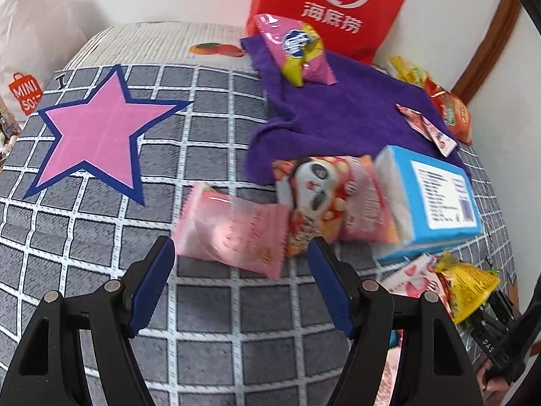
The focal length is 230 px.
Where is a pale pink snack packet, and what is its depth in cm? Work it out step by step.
Pixel: (233, 231)
Opposite edges: (181, 216), (284, 243)
Size in pixels = √((284 - 181)² + (243 - 216)²) = 106 px
Actual size ≈ 7.1 cm
Depth = focal length × actual size / size in pixels = 230 × 7.1 / 106 = 15.4 cm
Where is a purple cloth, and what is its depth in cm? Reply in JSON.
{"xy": [353, 116], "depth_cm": 26.6}
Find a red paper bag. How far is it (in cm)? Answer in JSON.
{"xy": [353, 5], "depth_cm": 23.6}
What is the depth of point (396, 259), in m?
0.168
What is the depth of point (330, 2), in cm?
24.1
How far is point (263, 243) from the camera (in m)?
0.144
